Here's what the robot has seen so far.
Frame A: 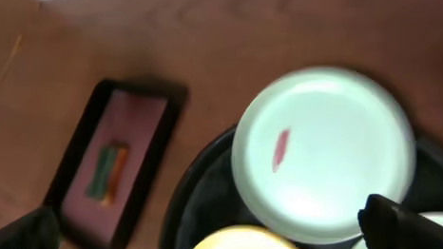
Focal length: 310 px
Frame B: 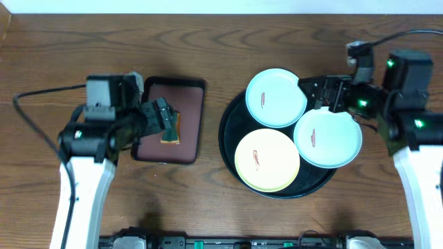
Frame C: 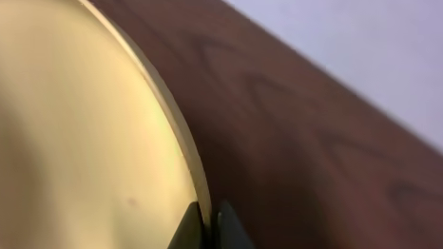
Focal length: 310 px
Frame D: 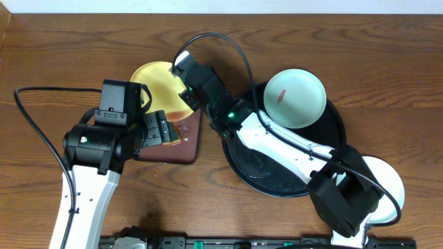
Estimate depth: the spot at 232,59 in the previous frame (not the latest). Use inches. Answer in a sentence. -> The spot at 232,59 in the previous frame (not the latest) appears at a camera distance of 15.1 inches.
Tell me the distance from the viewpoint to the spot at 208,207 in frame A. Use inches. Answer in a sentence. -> The estimated depth of the spot at 208,207 in frame A from the camera is 16.1 inches.
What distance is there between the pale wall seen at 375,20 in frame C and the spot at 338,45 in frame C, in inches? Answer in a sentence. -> The Euclidean distance from the pale wall seen at 375,20 in frame C to the spot at 338,45 in frame C measures 2.0 inches.
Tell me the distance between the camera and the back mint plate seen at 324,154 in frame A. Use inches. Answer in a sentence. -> The camera is separated from the back mint plate seen at 324,154 in frame A by 13.8 inches.
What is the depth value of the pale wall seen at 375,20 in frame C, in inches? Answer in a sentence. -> The distance from the camera to the pale wall seen at 375,20 in frame C is 13.6 inches.
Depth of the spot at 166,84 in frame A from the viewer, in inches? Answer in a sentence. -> From the look of it, the spot at 166,84 in frame A is 20.6 inches from the camera.
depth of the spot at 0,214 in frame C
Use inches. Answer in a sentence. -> The camera sees the spot at 0,214 in frame C at a depth of 5.5 inches.
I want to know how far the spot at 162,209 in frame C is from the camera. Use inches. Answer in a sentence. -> The distance between the lens and the spot at 162,209 in frame C is 4.2 inches.
